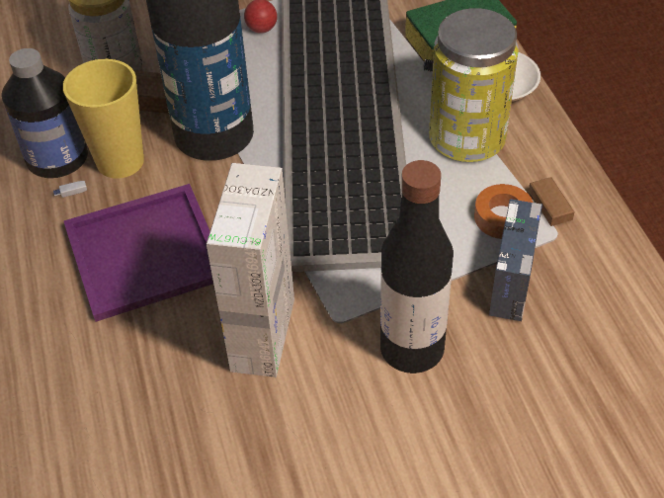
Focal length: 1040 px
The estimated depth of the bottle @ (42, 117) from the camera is 105.6 cm.
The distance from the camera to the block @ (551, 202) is 105.6 cm.
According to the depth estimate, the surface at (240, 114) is 110.1 cm from the camera.
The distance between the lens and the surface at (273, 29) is 126.9 cm.
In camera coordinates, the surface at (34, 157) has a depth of 110.0 cm.
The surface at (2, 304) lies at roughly 101.5 cm from the camera.
